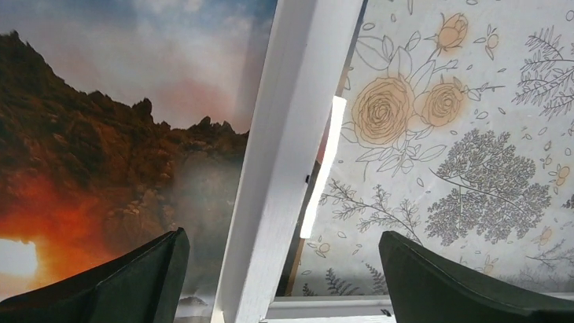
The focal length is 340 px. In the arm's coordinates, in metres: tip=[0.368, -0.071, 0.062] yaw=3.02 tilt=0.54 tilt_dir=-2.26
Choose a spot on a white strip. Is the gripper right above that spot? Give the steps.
White strip: at (329, 163)
Where the gripper would land: (271, 214)
Gap right in the image ≈ 0.043 m
Gap up in the image ≈ 0.013 m
Image right, in the arm's axes = (cos(yaw), sin(yaw)) = (cos(3.02), sin(3.02)) = (-0.993, 0.121)
Image up, in the arm's axes = (-sin(yaw), cos(yaw)) = (-0.121, -0.993)
Move = gap right * image right + gap up * image up = 0.043 * (-0.993, 0.121) + 0.013 * (-0.121, -0.993) = (-0.044, -0.008) m
Target = tip + move = (0.368, -0.071) + (-0.044, -0.008) = (0.324, -0.079) m
Distance to move = sqrt((-0.044)^2 + (-0.008)^2) = 0.045 m
Lined up (within 0.02 m)? 0.045 >= 0.02, so no
